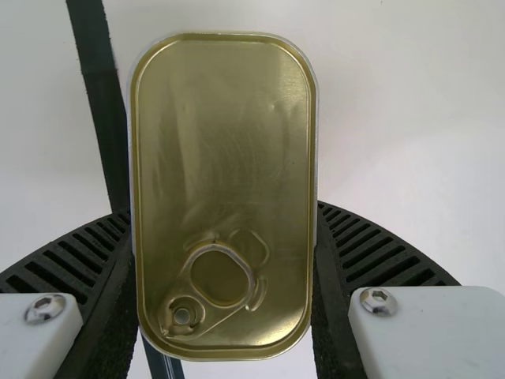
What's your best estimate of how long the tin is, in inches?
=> 3.7
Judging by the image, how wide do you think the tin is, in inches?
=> 2.1
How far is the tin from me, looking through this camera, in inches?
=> 3.5
